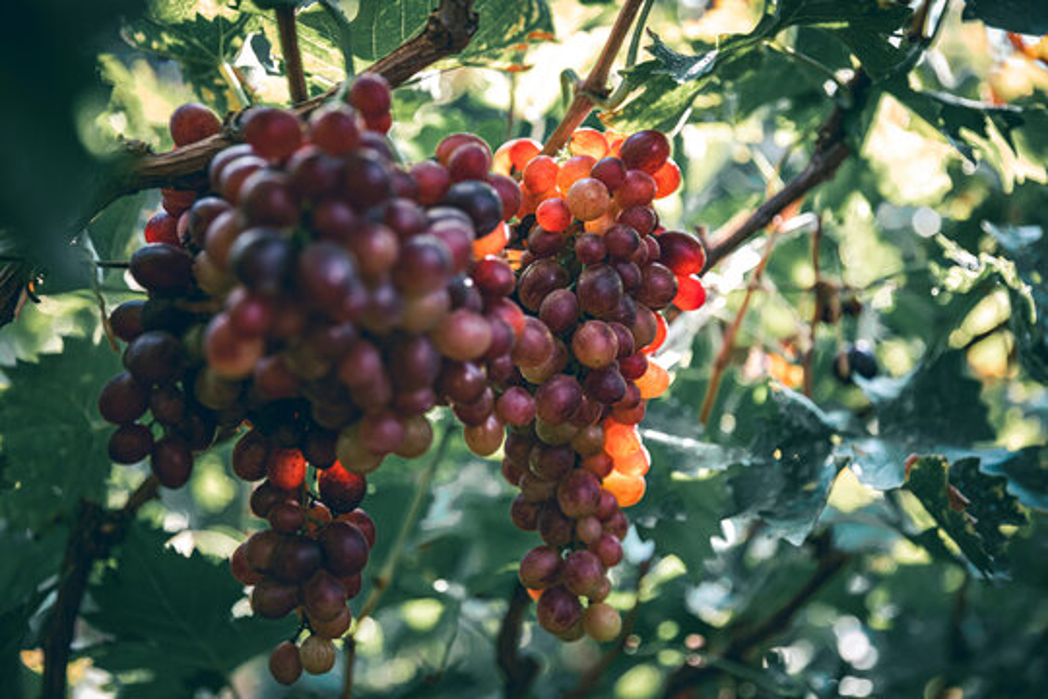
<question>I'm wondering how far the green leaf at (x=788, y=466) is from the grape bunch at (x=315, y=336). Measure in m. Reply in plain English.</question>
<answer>Taking depth into account, the grape bunch at (x=315, y=336) and the green leaf at (x=788, y=466) are 0.401 m apart.</answer>
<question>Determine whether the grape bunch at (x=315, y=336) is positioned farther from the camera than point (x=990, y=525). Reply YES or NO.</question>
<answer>NO</answer>
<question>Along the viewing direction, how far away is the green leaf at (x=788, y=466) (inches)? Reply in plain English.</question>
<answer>Relative to the camera, the green leaf at (x=788, y=466) sits at a depth of 29.7 in.</answer>
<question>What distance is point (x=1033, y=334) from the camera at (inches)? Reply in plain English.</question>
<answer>In this image, the depth of point (x=1033, y=334) is roughly 29.7 in.</answer>
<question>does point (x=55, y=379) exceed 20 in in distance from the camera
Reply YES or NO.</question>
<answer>YES</answer>
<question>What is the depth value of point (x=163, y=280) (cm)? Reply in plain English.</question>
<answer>Point (x=163, y=280) is at a depth of 52.4 cm.</answer>
